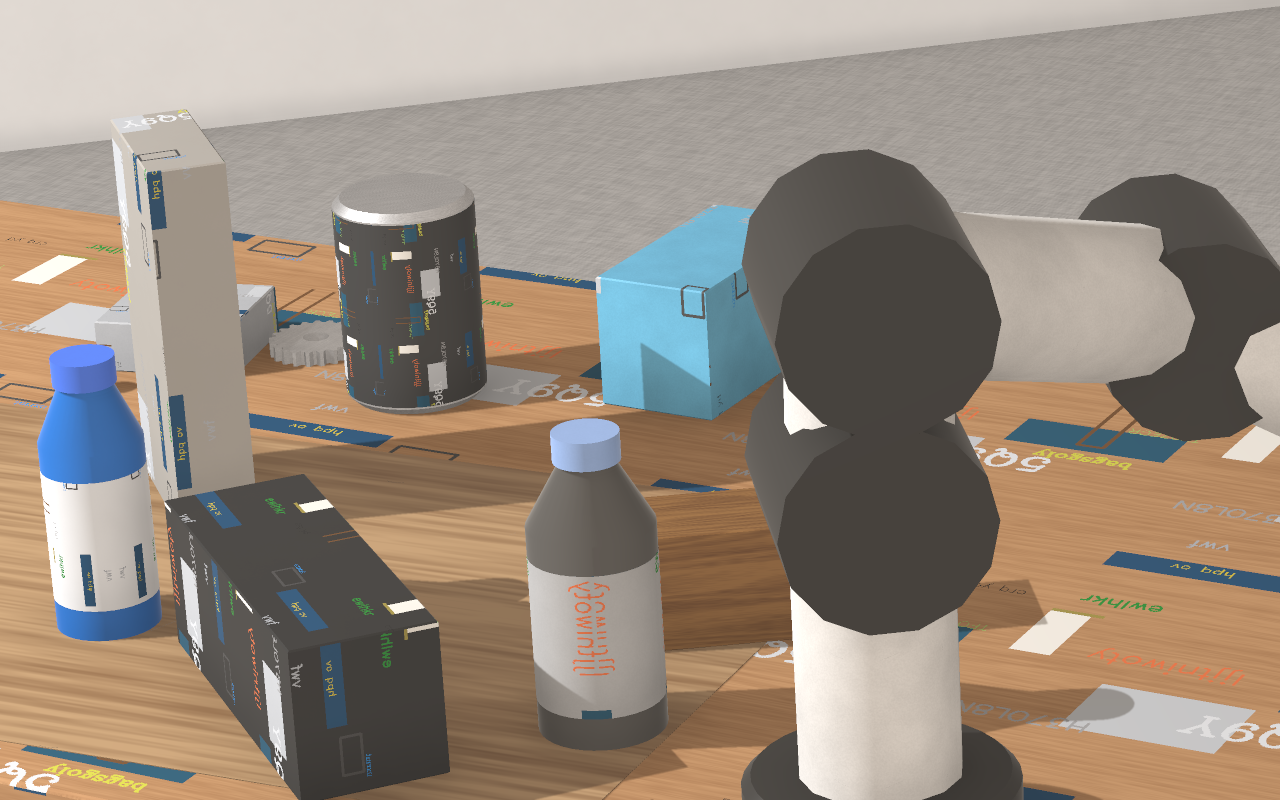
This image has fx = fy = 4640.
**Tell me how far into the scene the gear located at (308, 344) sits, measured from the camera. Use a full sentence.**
The gear located at (308, 344) sits 8.2 ft from the camera.

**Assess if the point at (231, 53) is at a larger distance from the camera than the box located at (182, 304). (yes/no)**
Yes

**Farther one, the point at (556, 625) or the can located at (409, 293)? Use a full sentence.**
Of the point at (556, 625) and the can located at (409, 293), the one with the larger depth is the can located at (409, 293).

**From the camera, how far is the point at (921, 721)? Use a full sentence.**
The point at (921, 721) has a depth from the camera of 6.1 ft.

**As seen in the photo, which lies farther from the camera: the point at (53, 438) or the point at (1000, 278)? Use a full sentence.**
Between the point at (53, 438) and the point at (1000, 278), the one lying at greater depth is the point at (53, 438).

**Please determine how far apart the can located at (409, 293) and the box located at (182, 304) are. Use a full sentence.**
The Euclidean distance from the can located at (409, 293) to the box located at (182, 304) measures 0.6 ft.

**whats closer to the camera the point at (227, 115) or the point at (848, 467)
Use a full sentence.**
In the depth comparison of the point at (227, 115) and the point at (848, 467), the closer one is the point at (848, 467).

